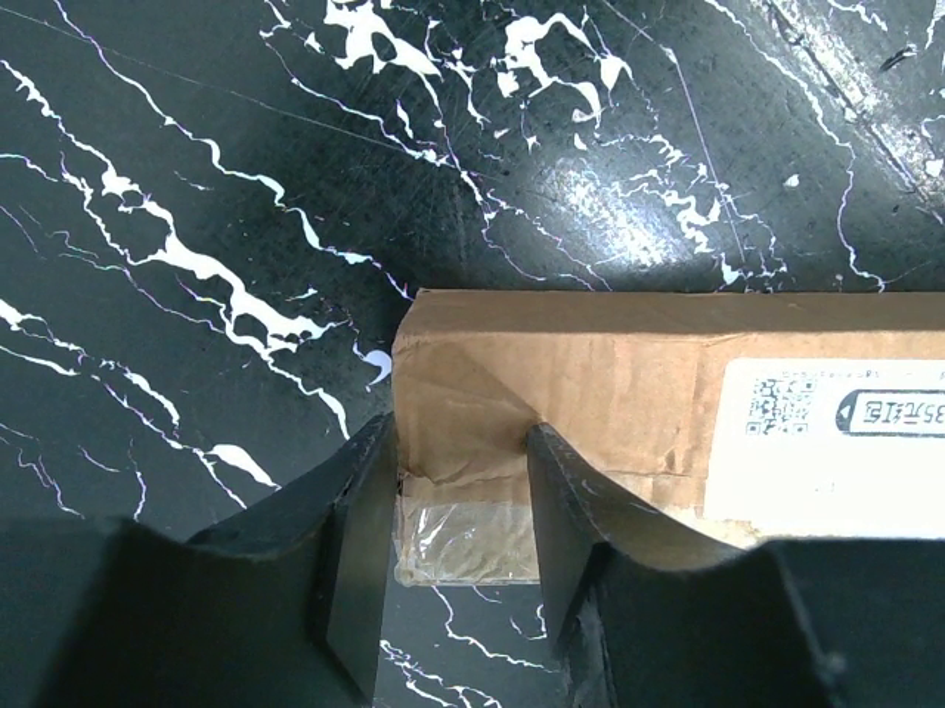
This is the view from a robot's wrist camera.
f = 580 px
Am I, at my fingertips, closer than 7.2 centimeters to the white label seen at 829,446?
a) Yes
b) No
b

